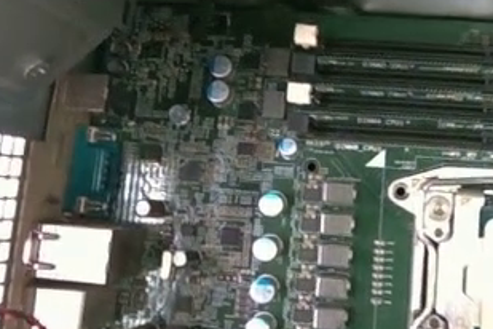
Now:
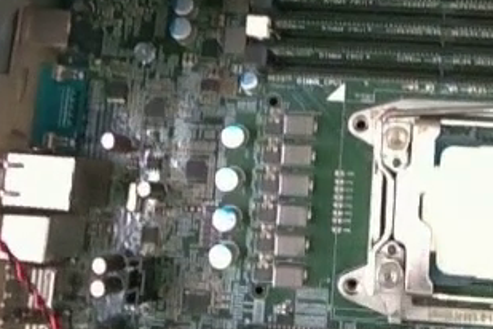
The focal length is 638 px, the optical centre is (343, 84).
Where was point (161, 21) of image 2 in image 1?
[197, 82]
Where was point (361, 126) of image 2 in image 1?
[401, 194]
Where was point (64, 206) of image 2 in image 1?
[100, 280]
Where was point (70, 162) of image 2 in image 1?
[107, 233]
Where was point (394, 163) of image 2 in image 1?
[436, 234]
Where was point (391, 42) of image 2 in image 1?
[432, 108]
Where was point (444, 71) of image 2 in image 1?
[486, 138]
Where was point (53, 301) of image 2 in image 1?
out of view
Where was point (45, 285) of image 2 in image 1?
out of view
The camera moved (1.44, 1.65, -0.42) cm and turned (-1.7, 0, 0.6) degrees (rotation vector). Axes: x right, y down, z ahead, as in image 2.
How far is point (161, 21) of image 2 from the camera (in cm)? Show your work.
In image 1: (197, 82)
Lens distortion: small
Without the rotation = (197, 82) rotated by (1.7, 0, -0.6) degrees = (197, 65)
Shift in y = 65 − 21 = 44 px
Pixels from centre = 65 − 84 = -19 px
Depth = (focal length × move down − pixels from centre × move ahead) ÷ shift = (638 × 1.65 − (-19) × (-0.42)) ÷ 44 = (1052.7 − 7.98) ÷ 44 = 1044.72 ÷ 44 = 23.7 cm
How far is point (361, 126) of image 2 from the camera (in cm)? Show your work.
In image 1: (401, 194)
Lens distortion: small
Without the rotation = (401, 194) rotated by (1.7, 0, -0.6) degrees = (402, 174)
Shift in y = 174 − 126 = 48 px
Pixels from centre = 174 − 84 = 90 px
Depth = (focal length × move down − pixels from centre × move ahead) ÷ shift = (638 × 1.65 − 90 × (-0.42)) ÷ 48 = (1052.7 − (-37.8)) ÷ 48 = 1090.5 ÷ 48 = 22.7 cm
